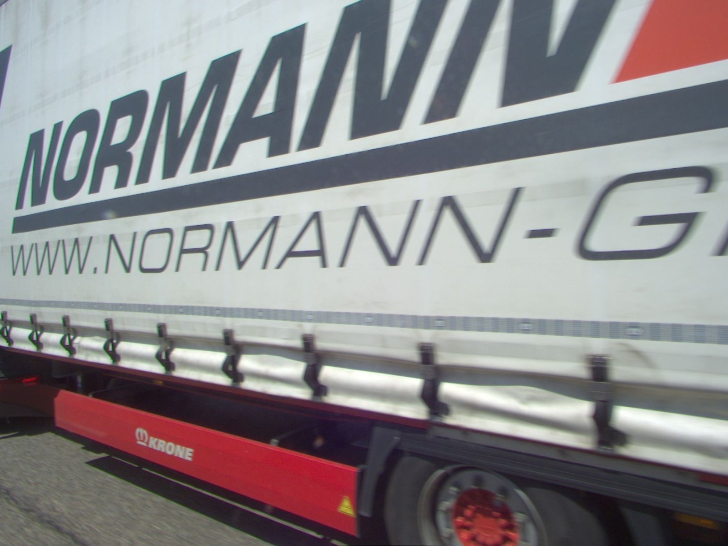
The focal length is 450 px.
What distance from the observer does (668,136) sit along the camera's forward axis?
1124 mm

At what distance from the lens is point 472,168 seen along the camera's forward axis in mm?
1498

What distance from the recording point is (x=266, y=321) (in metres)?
2.13

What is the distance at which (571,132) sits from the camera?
1.22 meters

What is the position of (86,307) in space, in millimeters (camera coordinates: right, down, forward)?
(-1949, 235, 3243)

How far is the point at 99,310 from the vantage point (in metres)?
3.09

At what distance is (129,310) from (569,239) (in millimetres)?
2635

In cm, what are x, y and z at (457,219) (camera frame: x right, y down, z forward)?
(34, -19, 160)

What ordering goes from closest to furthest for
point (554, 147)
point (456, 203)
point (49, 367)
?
point (554, 147) → point (456, 203) → point (49, 367)

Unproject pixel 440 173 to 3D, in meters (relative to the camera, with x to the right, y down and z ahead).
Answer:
(0.28, -0.35, 1.63)

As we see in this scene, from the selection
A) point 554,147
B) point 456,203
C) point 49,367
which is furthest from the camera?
point 49,367

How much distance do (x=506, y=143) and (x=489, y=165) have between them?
102 mm

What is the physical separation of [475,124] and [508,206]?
0.29 meters

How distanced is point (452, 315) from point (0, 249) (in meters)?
4.10

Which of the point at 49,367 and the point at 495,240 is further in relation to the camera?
the point at 49,367

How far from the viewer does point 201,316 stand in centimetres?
239

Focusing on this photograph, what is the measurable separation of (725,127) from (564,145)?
45cm

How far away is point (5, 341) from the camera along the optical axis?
12.9 feet

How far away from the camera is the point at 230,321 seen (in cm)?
227

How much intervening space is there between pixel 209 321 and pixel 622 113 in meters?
2.02

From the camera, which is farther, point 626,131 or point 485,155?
point 485,155

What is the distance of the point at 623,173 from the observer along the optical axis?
117 cm

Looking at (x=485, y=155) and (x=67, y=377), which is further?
(x=67, y=377)
